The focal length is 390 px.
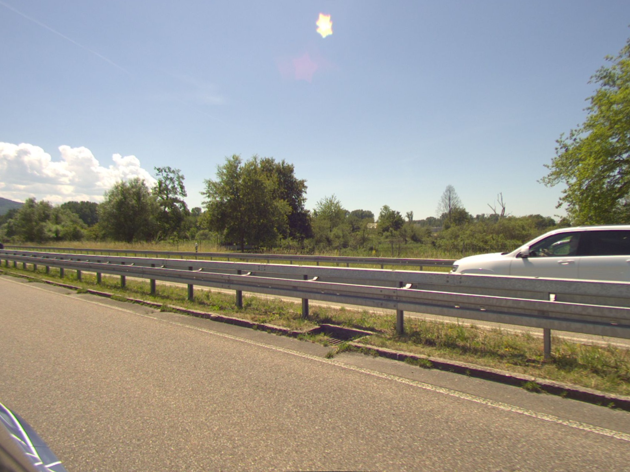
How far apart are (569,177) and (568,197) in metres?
3.11

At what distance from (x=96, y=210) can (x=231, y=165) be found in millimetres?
34370

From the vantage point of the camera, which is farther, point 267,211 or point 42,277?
point 267,211

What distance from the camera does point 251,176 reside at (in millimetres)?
39431

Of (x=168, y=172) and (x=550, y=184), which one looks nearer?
(x=550, y=184)

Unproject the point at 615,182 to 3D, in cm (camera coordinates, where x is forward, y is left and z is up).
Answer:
(2031, -1606, 277)

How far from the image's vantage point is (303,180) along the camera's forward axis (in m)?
59.5

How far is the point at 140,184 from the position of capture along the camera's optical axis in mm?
64493

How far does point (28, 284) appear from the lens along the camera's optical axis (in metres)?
14.9

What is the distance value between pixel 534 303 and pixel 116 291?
35.5ft

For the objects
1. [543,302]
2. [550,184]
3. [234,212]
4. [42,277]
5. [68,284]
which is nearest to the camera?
[543,302]

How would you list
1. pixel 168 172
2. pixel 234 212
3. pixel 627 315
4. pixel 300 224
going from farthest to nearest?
pixel 168 172
pixel 300 224
pixel 234 212
pixel 627 315

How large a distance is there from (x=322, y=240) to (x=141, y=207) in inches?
1144

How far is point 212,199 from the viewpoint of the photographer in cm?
3836

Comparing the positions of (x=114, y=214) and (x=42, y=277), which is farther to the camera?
(x=114, y=214)

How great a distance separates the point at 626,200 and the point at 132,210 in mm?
60340

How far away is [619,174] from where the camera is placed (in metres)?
20.3

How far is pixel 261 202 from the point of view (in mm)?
41083

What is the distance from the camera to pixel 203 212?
134 feet

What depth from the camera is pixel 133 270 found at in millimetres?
11336

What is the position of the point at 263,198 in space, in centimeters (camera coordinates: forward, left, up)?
(4078, 529, 371)

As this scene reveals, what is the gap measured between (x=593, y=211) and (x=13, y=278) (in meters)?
29.4

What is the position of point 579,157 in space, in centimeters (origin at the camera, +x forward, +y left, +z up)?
(2016, -1400, 404)
